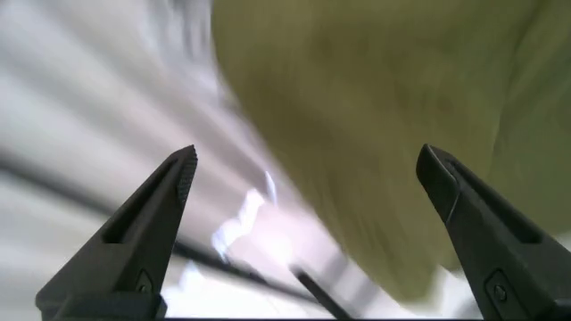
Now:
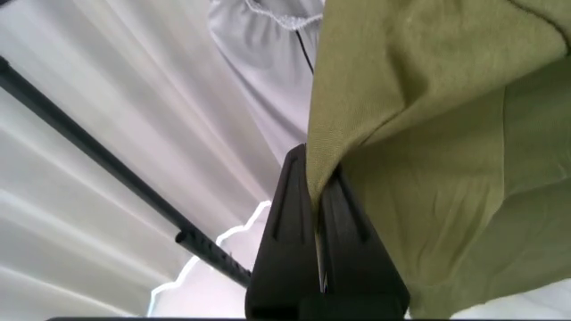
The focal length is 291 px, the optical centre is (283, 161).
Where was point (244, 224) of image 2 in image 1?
[232, 215]
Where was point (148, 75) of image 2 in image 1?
[98, 87]
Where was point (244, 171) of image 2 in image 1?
[221, 165]
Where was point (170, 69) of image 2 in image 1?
[121, 76]
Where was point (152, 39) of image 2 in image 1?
[93, 49]
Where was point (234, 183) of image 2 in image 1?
[213, 178]
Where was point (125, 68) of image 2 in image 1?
[72, 85]
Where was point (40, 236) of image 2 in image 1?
[26, 273]
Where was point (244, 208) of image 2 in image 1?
[230, 200]
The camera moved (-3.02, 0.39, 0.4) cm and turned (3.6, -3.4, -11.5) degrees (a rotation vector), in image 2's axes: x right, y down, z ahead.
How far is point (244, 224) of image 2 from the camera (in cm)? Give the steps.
Match in image 1: (232, 215)
Lens distortion: small
With the camera's turn undone = (232, 215) rotated by (-3.6, 3.4, 11.5) degrees = (237, 224)
Shift in x = 237 - 244 = -7 px, too small to triangulate
Depth ≈ 143.5 cm
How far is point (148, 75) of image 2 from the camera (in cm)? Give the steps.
Match in image 1: (98, 87)
Lens distortion: small
With the camera's turn undone = (98, 87) rotated by (-3.6, 3.4, 11.5) degrees = (140, 76)
Shift in x = 140 - 148 = -8 px, too small to triangulate
Depth ≈ 91.3 cm
